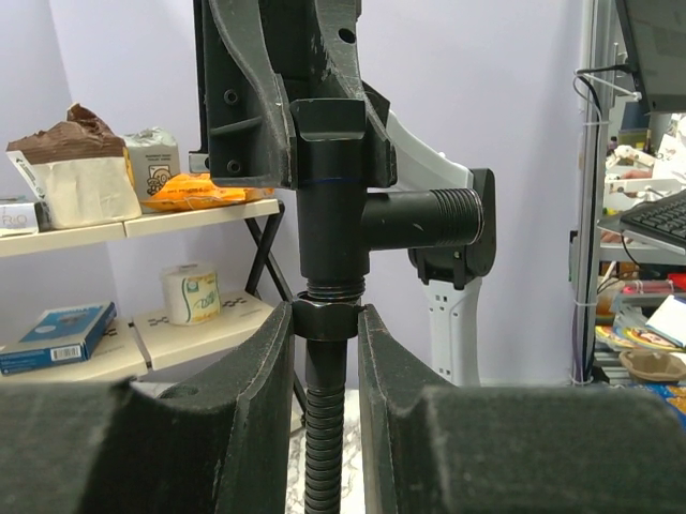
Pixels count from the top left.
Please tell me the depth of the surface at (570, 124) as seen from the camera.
747 millimetres.
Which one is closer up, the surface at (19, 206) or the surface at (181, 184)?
The surface at (19, 206).
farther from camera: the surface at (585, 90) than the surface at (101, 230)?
Yes.
